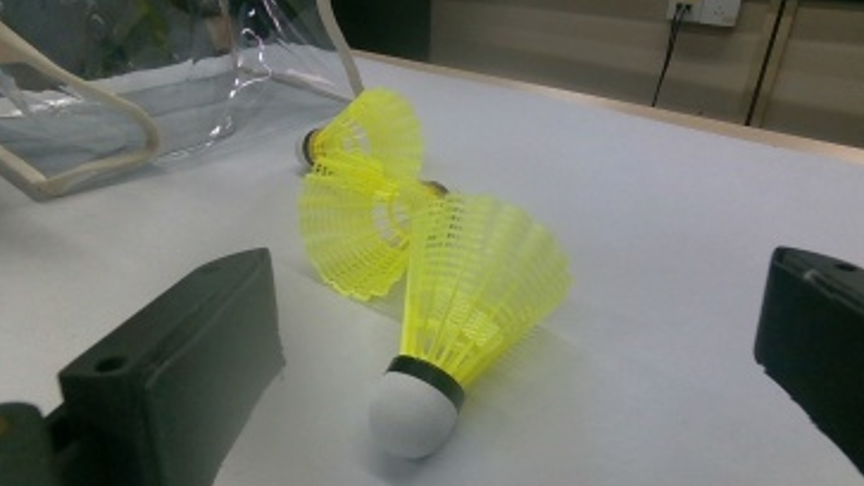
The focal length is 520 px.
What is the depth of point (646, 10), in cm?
142.3
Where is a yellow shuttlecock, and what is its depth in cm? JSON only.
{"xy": [486, 268], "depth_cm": 17.3}
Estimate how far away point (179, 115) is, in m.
0.412
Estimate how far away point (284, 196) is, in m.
0.305
